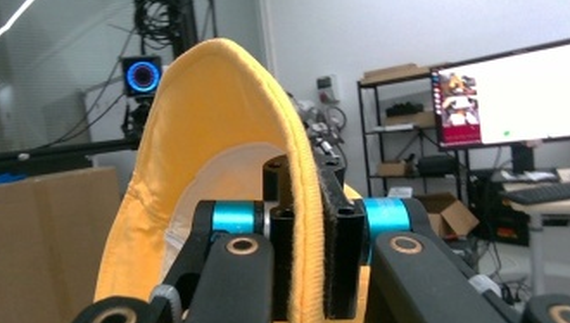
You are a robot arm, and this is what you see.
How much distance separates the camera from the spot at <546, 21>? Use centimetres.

266.9

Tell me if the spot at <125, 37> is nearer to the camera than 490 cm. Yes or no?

Yes

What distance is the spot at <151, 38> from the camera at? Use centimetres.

132.8

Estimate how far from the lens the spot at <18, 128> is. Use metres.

2.217

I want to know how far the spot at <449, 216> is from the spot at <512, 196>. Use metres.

1.280

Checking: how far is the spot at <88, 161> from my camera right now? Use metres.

2.036

